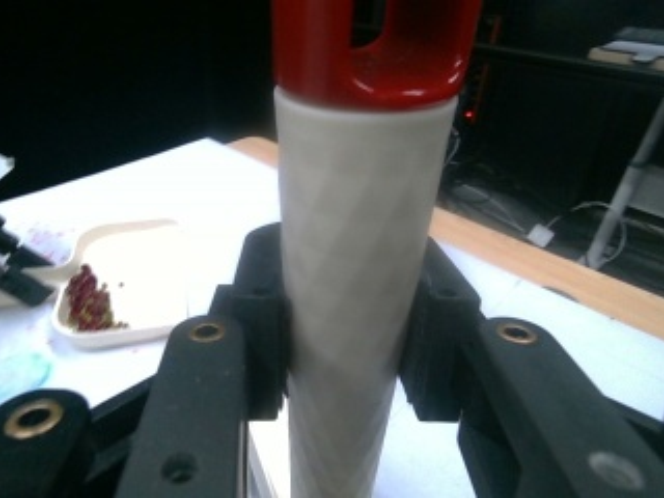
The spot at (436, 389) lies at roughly 8.3 cm from the camera.
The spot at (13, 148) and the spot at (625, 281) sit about 184.8 cm from each other.
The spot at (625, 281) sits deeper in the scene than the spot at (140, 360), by 124.9 cm.
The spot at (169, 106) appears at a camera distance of 126.4 cm.
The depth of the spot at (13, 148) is 96.8 cm.
